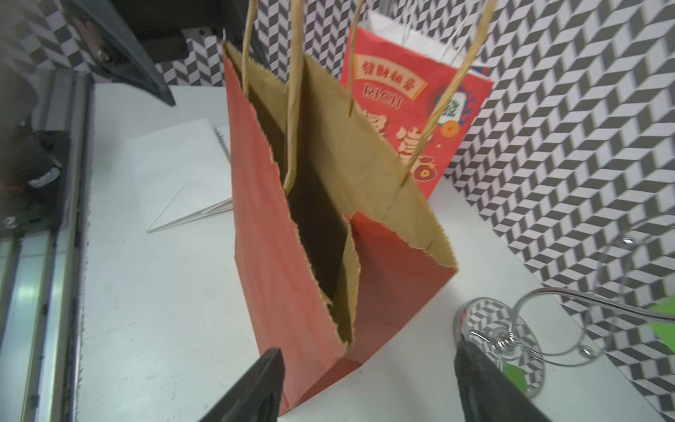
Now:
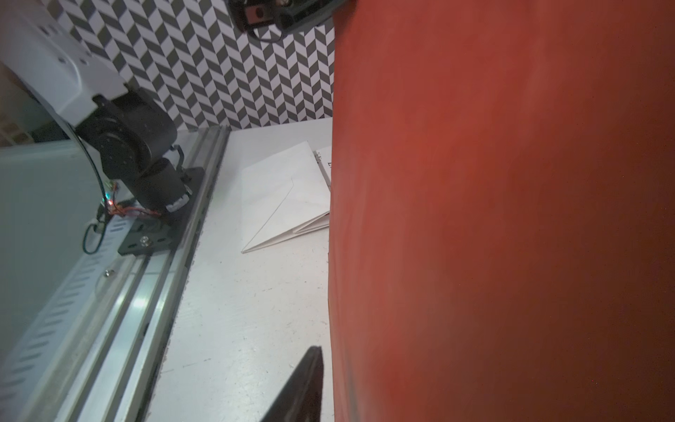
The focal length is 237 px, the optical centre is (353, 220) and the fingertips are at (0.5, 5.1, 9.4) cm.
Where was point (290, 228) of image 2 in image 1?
[199, 209]
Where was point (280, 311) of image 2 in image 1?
[197, 280]
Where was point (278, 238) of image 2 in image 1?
[187, 218]
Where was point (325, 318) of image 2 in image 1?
[240, 284]
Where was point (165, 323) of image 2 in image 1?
[69, 302]
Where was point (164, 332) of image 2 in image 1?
[70, 310]
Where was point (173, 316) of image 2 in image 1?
[77, 295]
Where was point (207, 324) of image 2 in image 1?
[122, 296]
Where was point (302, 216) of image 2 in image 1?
[210, 198]
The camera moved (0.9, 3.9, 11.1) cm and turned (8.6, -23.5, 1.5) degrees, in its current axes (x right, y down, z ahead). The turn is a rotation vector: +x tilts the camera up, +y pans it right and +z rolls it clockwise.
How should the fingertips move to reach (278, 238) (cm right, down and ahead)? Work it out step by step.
In image 1: (187, 218)
Lens distortion: small, but non-square pixels can throw off triangulation
Depth by eye: about 32.2 cm
Right of the camera = (x - centre x) * depth / focal length = (278 - 353) * 32.2 / 237 = -10.2 cm
Down from the camera = (y - centre y) * depth / focal length = (238 - 220) * 32.2 / 237 = 2.4 cm
From the fingertips = (right, down, depth) - fingertips = (-10.2, 2.4, 32.2) - (0.5, 5.1, 9.4) = (-10.7, -2.7, 22.8) cm
Between the fingers? no
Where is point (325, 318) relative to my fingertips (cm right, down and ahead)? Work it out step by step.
In image 1: (240, 284)
Lens distortion: small, but non-square pixels can throw off triangulation
Depth by eye: about 24.8 cm
Right of the camera: about -3.0 cm
Down from the camera: about 9.6 cm
From the fingertips = (right, down, depth) - fingertips = (-3.0, 9.6, 24.8) - (0.5, 5.1, 9.4) = (-3.5, 4.5, 15.4) cm
Between the fingers? no
